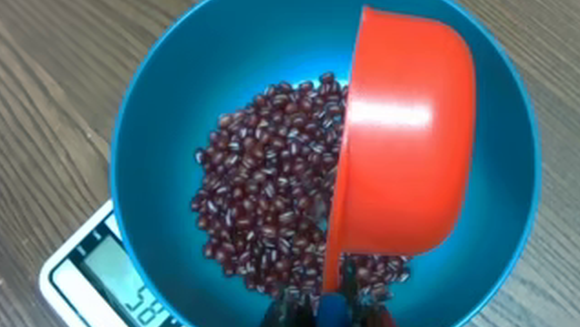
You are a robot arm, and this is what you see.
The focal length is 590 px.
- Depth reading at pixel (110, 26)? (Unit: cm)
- 37.2 centimetres
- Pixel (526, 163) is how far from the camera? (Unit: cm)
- 22.6 centimetres
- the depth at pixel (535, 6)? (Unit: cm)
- 35.8 centimetres
